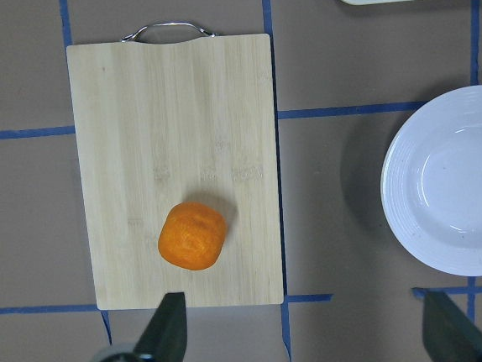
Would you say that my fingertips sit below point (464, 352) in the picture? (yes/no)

No

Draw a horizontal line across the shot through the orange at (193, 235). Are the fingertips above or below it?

Below

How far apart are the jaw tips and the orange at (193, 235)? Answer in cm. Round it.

28 centimetres

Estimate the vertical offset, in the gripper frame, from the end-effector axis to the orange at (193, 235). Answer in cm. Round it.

Down 5 centimetres

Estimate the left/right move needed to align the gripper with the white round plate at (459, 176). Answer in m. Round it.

Right 0.21 metres

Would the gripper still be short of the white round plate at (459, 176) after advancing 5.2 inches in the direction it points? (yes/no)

Yes

